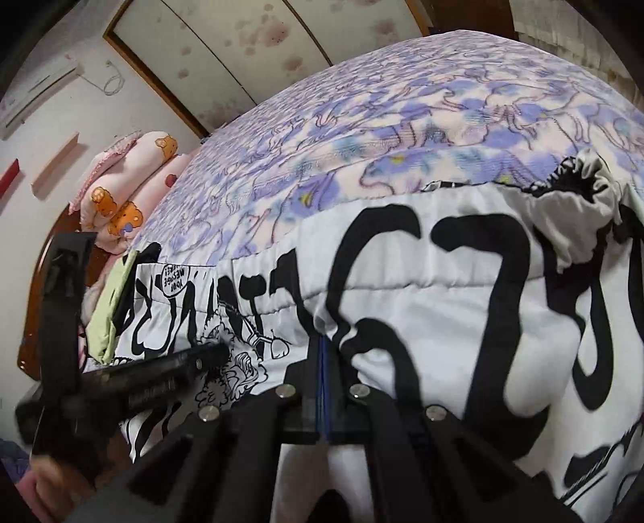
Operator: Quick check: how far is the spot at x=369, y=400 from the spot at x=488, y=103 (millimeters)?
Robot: roughly 317 mm
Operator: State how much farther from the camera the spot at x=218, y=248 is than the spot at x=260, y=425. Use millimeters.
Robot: roughly 238 mm
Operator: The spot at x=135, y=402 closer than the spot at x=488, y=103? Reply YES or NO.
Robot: YES
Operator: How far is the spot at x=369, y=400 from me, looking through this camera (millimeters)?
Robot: roughly 75 mm
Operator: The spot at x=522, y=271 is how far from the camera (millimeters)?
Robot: roughly 77 mm
